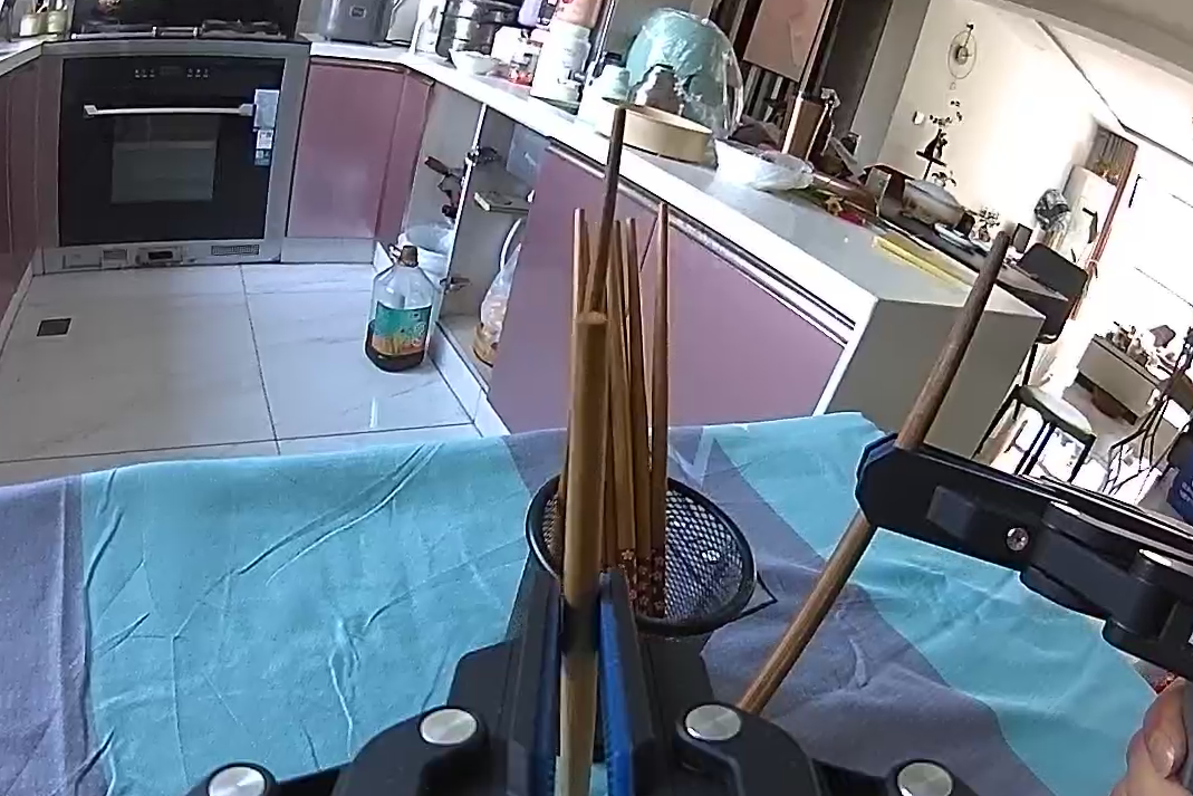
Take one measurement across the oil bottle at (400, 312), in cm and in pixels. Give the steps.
True size: about 35.5 cm
Opposite edges: (392, 372), (411, 243)
Size in pixels = sqrt((411 - 392)^2 + (372 - 243)^2) = 130 px
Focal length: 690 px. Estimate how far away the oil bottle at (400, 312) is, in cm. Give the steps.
Distance = focal length * true size / size in pixels = 690 * 35.5 / 130 = 188.4 cm
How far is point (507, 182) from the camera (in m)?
1.675
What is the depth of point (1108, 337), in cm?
371.9
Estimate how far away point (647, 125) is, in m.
1.094
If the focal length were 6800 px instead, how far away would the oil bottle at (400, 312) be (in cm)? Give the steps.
Distance = focal length * true size / size in pixels = 6800 * 35.5 / 130 = 1856.9 cm
